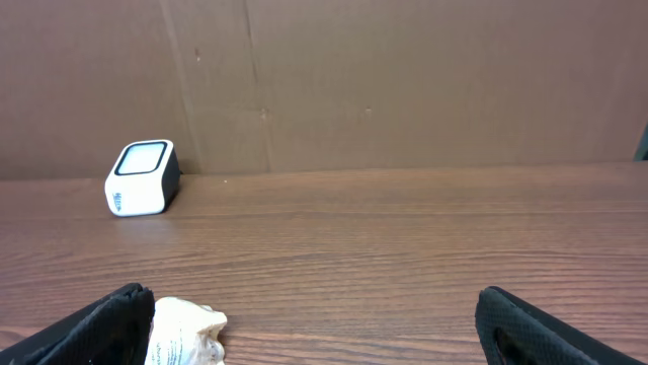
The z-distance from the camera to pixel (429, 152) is six hundred four millimetres.
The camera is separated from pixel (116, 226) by five hundred millimetres.
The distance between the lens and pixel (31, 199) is six hundred nineteen millimetres.
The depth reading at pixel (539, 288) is three hundred twenty-seven millimetres.
